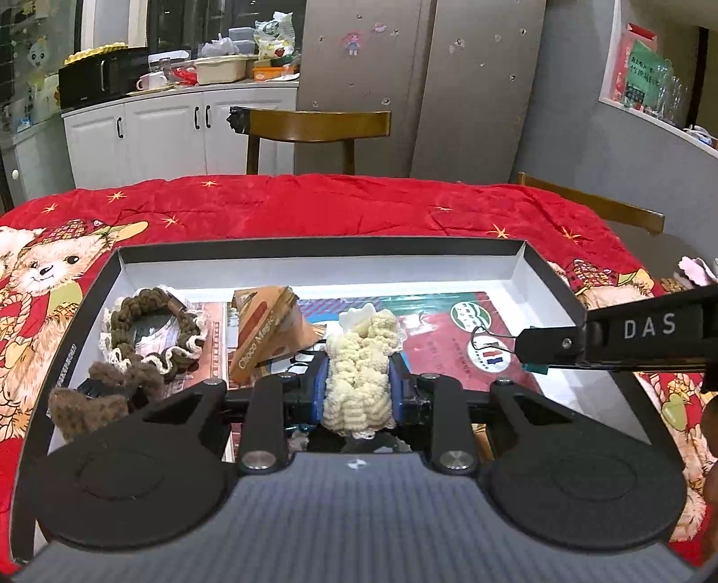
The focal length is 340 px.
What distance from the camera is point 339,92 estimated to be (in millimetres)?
1070

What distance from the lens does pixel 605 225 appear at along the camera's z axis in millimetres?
425

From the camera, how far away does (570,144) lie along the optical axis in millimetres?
1023

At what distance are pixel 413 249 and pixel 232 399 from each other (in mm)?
182

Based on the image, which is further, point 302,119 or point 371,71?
point 371,71

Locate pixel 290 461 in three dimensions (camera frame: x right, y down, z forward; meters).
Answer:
(-0.014, 0.037, 0.061)

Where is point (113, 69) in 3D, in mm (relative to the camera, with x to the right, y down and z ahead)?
(-1232, -1065, 1077)

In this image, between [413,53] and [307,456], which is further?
[413,53]

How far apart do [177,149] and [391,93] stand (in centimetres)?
107.2

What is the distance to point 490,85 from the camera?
1086mm

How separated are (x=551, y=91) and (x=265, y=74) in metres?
1.324

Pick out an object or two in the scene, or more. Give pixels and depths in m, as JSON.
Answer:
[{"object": "box", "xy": [323, 251], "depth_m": 0.233}, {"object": "brown scrunchie", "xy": [152, 332], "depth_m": 0.183}, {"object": "cream scrunchie", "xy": [357, 359], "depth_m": 0.148}]

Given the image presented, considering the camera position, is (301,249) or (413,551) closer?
(413,551)

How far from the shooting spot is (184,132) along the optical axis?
1.368 metres

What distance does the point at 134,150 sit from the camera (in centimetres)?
136.0

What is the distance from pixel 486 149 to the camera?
1.255m

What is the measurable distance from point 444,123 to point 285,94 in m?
0.742

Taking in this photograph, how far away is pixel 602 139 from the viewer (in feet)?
2.825
